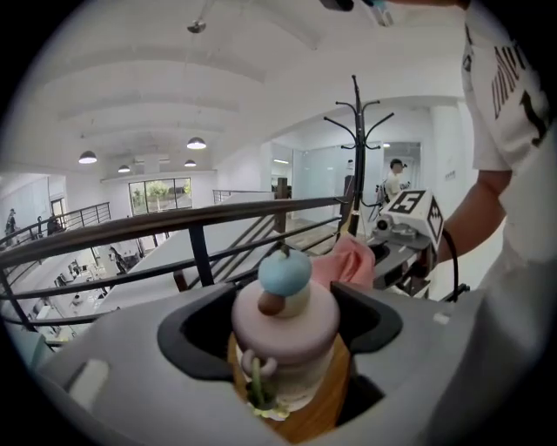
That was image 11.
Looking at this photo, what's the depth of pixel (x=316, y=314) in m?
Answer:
0.07 m.
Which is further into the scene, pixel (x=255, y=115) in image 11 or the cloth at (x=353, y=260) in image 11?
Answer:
Pixel (x=255, y=115) in image 11.
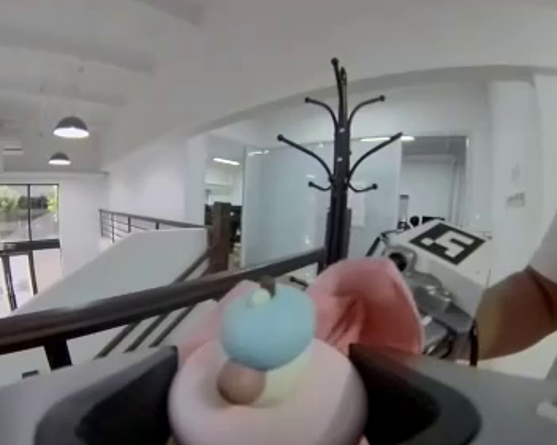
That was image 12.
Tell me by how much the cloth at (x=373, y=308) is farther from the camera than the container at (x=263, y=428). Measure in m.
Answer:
0.04 m.
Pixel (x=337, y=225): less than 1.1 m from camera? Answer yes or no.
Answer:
Yes.
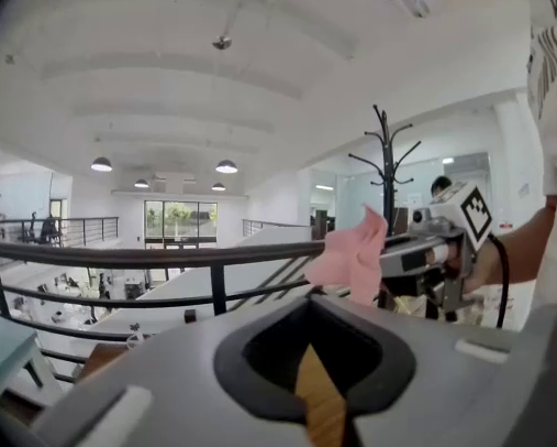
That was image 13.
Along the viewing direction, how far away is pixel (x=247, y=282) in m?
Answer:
2.28 m.
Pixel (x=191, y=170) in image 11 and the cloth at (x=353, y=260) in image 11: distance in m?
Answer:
7.19 m.
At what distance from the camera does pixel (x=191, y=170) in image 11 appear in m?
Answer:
5.31 m.
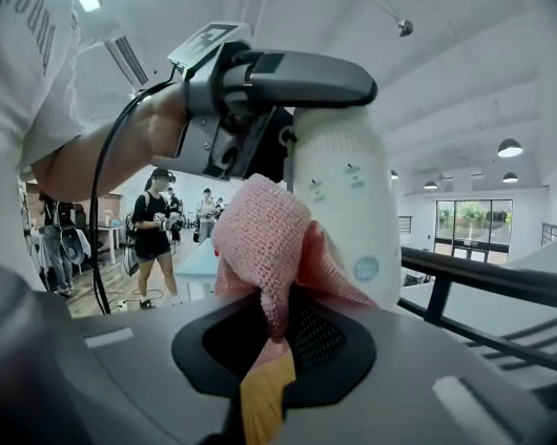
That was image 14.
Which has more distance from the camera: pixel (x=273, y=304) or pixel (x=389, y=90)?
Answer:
Pixel (x=389, y=90).
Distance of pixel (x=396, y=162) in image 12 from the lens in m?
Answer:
3.06 m.
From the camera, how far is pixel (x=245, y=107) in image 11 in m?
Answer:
2.80 m.
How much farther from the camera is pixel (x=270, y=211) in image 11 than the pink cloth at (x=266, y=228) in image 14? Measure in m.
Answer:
0.61 m.
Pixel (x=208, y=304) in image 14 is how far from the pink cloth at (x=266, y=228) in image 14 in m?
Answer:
0.05 m.
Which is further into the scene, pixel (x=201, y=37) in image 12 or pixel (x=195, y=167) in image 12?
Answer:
Pixel (x=195, y=167) in image 12.
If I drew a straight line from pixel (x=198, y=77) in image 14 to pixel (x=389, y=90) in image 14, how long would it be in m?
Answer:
3.99 m.
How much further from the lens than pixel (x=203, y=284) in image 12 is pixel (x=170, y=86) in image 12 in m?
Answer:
2.16 m.
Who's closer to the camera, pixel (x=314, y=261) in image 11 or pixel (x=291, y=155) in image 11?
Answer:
Pixel (x=314, y=261) in image 11.
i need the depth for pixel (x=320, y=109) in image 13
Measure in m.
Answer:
2.39 m.
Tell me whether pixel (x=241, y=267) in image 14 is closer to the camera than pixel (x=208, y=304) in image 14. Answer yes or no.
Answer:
No.
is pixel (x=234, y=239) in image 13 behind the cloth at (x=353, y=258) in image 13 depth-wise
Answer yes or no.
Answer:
Yes.
